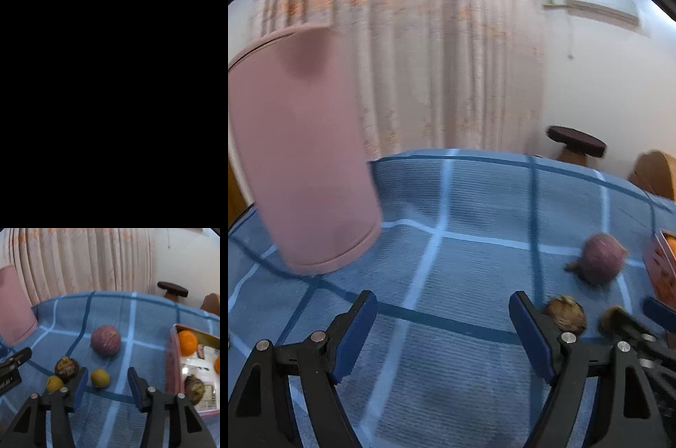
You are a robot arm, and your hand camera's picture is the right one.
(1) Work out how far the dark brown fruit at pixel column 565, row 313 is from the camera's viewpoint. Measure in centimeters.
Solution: 13.0 centimeters
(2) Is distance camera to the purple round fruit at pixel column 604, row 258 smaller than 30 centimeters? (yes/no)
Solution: Yes
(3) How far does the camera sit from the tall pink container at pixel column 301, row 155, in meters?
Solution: 0.127 meters
